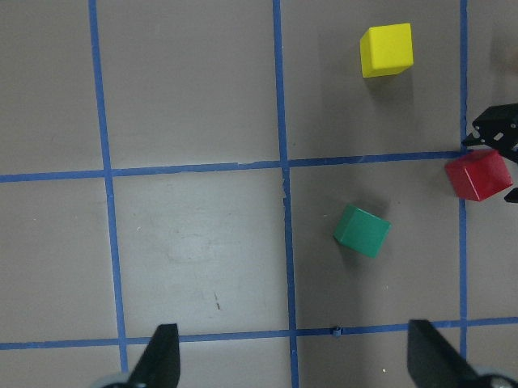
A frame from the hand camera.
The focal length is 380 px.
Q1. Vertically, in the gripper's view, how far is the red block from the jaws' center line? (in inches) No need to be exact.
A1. 2 in up

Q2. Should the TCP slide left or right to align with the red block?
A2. Right

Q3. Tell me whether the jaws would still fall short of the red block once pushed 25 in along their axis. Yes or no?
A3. No

